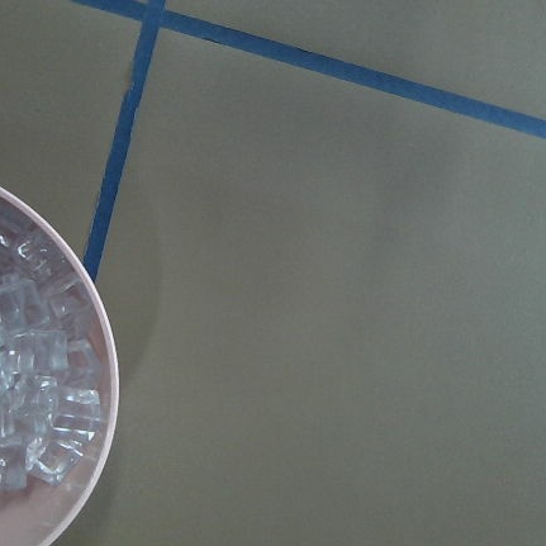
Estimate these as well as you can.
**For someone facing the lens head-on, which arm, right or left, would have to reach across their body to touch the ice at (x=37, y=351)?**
Left

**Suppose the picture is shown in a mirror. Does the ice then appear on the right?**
Yes

